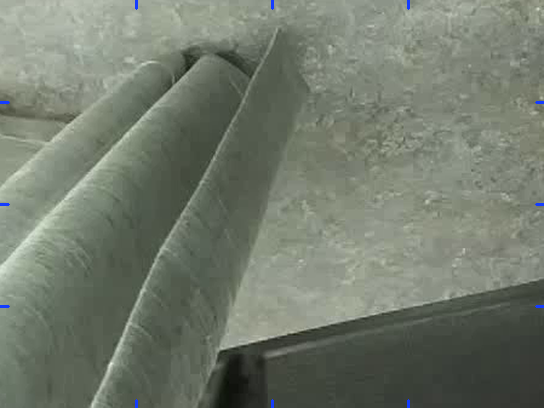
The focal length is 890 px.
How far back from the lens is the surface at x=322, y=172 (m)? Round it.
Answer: 1.4 m.
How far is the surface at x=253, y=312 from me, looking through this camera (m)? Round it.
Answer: 1.5 m.
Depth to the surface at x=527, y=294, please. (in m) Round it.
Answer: 1.5 m.
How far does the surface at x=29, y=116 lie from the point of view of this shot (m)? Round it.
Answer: 1.4 m.
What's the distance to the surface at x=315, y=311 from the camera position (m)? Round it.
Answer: 1.5 m.
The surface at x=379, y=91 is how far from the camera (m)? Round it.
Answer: 1.4 m.
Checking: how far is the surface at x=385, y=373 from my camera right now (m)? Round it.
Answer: 1.5 m.
